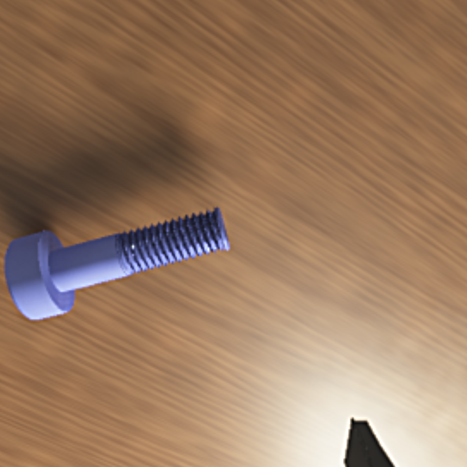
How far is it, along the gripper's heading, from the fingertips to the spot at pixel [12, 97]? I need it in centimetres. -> 14.8 centimetres
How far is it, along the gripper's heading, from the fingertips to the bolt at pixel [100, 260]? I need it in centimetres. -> 12.1 centimetres
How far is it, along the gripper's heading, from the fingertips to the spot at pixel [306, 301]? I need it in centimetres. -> 14.9 centimetres
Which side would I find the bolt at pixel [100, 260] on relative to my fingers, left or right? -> left
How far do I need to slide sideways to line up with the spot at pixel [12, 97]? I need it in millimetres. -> left by 60 millimetres
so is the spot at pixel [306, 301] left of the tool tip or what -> no
